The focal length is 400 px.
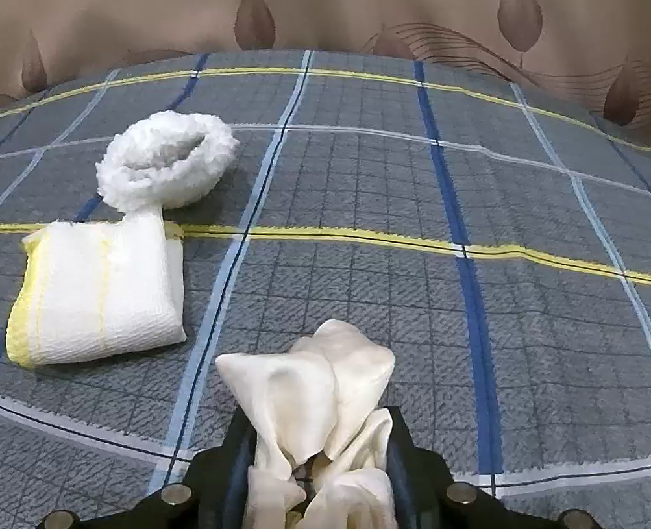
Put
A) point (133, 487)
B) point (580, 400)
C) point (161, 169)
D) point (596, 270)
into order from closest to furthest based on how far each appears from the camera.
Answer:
point (133, 487) → point (580, 400) → point (161, 169) → point (596, 270)

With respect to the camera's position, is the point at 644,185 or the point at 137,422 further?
the point at 644,185

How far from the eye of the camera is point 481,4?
1.049 feet

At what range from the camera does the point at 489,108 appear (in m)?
0.318

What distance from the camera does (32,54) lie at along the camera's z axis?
344 mm

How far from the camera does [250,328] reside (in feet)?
0.489

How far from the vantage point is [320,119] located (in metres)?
0.277

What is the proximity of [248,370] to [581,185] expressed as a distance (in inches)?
10.49

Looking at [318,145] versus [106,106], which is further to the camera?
[106,106]

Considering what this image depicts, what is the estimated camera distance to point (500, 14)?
32.3 cm

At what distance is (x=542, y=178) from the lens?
24.4 cm

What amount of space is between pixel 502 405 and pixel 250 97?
289 millimetres

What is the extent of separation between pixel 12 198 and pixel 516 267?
328 mm

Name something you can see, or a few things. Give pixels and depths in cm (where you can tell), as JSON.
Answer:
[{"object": "crumpled cream cloth", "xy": [313, 396], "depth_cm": 9.4}, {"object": "fluffy white ring", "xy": [164, 159]}]

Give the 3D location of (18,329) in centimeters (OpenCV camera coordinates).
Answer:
(-11.6, 2.0, 11.7)

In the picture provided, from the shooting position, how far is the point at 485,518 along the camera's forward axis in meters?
0.061

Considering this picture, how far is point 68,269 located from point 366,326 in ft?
0.396

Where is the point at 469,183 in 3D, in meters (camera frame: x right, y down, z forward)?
(0.086, -0.051, 0.228)
